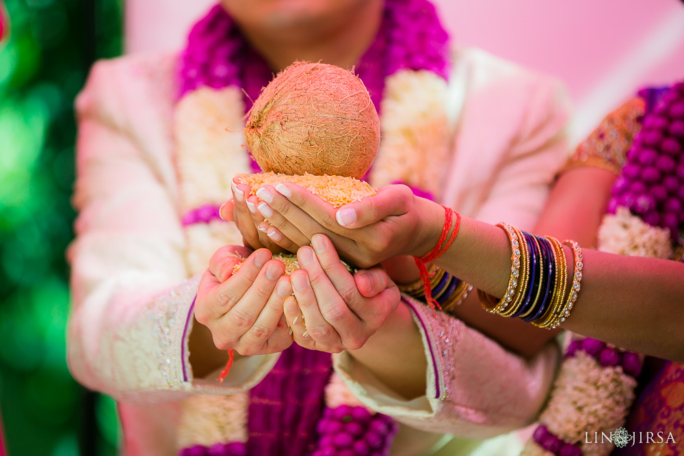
- What's the 3D distance the purple bangle seen at 547,282 to the gold bangle seen at 515,276?
a. 4cm
b. 3cm
- b. 3cm
- How far into the scene is the red thread bracelet seen at 437,253, counting from the camera?
a. 72cm
b. 126cm
- a. 72cm
- How far back from the lens is the purple bangle seen at 547,282?
a. 23cm
b. 73cm
c. 41cm
- b. 73cm
- Guess how far the coconut seen at 314,122 is from the lens.
a. 114cm
b. 296cm
c. 70cm
d. 183cm
- c. 70cm
- Calculate the distance from the coconut seen at 314,122 to the red thread bracelet seen at 437,253.
a. 22cm
b. 34cm
c. 15cm
- c. 15cm
